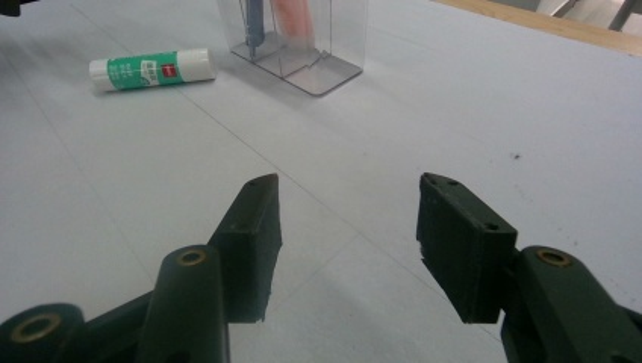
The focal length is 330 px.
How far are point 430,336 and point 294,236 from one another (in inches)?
3.12

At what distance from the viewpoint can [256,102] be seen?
260 mm

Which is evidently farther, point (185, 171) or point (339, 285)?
point (185, 171)

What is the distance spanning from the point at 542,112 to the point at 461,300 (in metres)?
0.217

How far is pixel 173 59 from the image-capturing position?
10.45 inches

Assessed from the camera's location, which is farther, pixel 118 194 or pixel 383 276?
pixel 118 194

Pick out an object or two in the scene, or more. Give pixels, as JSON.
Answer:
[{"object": "clear box", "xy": [303, 46]}]

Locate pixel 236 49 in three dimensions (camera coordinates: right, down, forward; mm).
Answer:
(-78, -123, 306)

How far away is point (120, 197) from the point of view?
0.199m

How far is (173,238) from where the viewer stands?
17.7 cm

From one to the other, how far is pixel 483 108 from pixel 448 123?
0.034 meters

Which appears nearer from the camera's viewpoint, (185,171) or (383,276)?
(383,276)

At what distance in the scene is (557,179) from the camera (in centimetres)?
19.4

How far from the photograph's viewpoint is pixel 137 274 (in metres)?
0.164

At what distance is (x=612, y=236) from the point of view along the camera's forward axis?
167 millimetres

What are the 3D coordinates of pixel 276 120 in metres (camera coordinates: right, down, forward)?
(-0.032, -0.045, 0.243)

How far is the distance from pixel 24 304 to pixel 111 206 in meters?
0.061

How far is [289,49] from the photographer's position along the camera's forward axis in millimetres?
246
